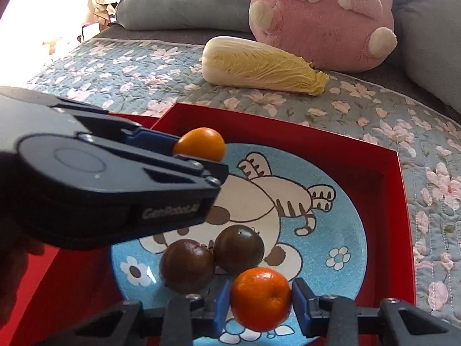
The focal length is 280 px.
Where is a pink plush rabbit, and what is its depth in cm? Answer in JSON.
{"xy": [336, 24], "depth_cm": 42.3}
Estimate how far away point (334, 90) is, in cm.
43.9
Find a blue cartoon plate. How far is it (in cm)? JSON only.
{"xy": [308, 223], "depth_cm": 25.8}
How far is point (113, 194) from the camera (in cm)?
6.9
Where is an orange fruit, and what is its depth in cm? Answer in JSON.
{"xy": [259, 298], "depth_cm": 13.2}
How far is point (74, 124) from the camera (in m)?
0.101
